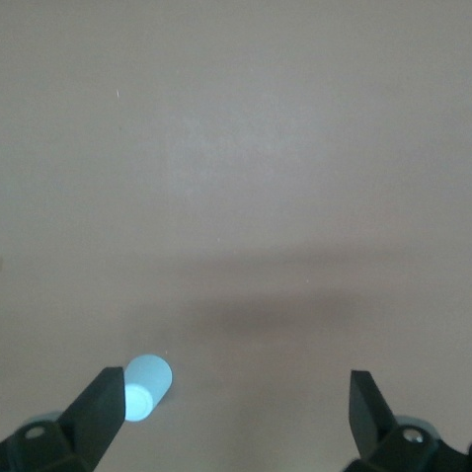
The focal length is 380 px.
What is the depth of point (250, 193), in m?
0.588
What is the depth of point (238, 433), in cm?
63.8
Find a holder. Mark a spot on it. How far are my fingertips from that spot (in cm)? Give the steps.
Where the fingertips would meet: pixel (241, 377), depth ≈ 16.4 cm
Holder: pixel (146, 387), depth ≈ 53.8 cm
Forward = object depth - fingertip depth = 53.8 - 16.4 = 37.4 cm
Right of the fingertips ≈ -15.8 cm
Down from the fingertips ≈ 15.1 cm
Total distance = √(forward² + right² + down²) = √(37.4² + (-15.8)² + 15.1²) = 43.3 cm
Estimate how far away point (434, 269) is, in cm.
61.1
